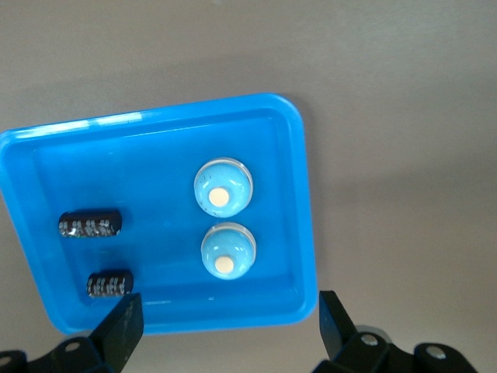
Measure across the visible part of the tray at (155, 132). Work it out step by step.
Physical size ≈ 32.8 cm
Edges: (19, 238), (310, 205)
Apparent size = √((310 - 19)² + (238 - 205)²) = 293 px
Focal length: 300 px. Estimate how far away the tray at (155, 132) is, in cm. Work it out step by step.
Distance = focal length × physical size / apparent size = 300 × 32.8 / 293 = 33.6 cm
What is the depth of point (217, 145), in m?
0.329
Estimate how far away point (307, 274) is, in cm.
33.4
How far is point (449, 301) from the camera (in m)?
0.369
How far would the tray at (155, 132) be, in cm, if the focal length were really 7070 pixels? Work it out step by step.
Distance = focal length × physical size / apparent size = 7070 × 32.8 / 293 = 791.5 cm
